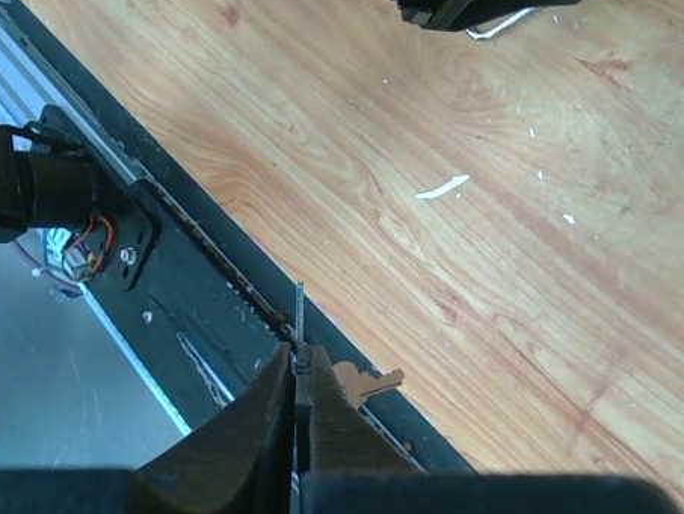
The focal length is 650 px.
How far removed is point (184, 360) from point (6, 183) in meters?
0.183

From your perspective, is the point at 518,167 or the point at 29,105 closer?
the point at 518,167

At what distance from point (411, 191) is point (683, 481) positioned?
19.6 cm

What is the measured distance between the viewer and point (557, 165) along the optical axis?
0.319 meters

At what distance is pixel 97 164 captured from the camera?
0.545 m

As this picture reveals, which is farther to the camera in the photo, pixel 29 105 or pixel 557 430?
pixel 29 105

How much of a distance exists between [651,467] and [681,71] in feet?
0.580

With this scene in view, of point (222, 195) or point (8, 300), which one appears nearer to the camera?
point (222, 195)

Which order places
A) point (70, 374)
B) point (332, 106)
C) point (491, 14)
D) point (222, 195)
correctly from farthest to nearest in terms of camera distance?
point (70, 374)
point (222, 195)
point (332, 106)
point (491, 14)

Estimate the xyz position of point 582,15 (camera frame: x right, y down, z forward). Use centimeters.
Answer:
(11.3, -11.3, 31.0)

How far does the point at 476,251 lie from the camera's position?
347 millimetres

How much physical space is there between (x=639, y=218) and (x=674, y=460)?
0.110 m

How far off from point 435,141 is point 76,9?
39.1 centimetres

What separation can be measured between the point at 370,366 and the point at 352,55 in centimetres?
18.7

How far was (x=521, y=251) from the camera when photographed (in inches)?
13.04

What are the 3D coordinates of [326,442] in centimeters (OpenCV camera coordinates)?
(-0.2, 2.5, 8.8)

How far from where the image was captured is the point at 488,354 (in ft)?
1.127

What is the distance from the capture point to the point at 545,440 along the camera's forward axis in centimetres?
32.6

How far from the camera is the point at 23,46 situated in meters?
0.642

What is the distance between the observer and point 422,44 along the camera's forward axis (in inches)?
14.29

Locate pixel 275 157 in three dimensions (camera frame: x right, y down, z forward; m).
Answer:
(-0.044, -0.065, 0.433)

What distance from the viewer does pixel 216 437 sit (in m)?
0.090

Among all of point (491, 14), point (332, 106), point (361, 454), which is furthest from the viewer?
point (332, 106)
